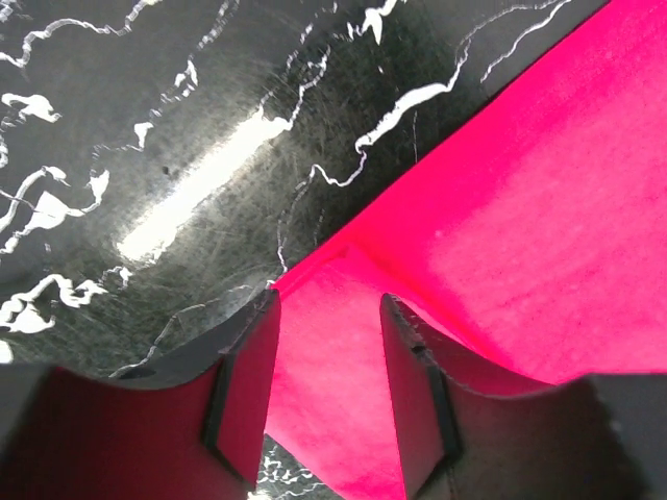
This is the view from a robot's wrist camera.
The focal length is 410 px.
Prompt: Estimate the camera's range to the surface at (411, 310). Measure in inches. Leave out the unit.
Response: 4.9

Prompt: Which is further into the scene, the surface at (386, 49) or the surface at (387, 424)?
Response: surface at (387, 424)

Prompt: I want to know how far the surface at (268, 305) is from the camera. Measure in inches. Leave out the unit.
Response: 5.0

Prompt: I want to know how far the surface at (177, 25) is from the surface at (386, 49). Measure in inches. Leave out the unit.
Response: 3.6

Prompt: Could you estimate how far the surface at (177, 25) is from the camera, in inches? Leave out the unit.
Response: 6.9

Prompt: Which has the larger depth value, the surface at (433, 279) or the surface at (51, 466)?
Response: surface at (433, 279)

